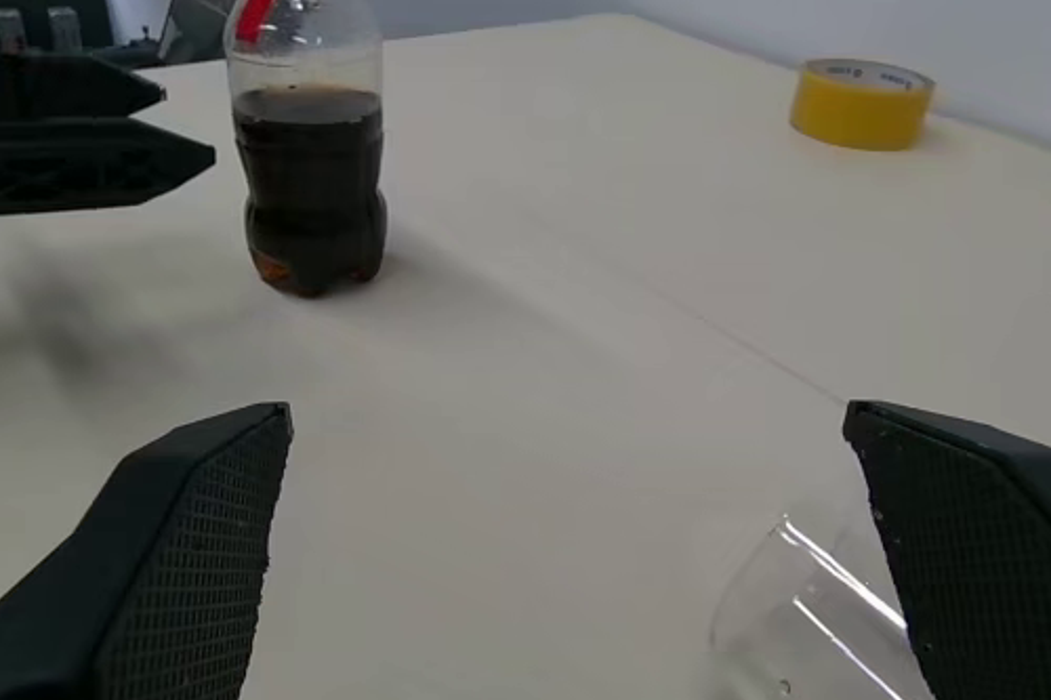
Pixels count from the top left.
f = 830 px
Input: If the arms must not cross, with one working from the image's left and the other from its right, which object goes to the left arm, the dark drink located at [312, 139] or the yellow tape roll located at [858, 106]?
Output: the dark drink
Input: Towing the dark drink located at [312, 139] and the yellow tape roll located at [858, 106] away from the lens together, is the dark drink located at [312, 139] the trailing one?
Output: yes
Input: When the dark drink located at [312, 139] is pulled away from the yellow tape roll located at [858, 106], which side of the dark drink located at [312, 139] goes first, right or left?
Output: left
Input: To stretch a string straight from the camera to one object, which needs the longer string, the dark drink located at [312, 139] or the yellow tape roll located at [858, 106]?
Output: the yellow tape roll
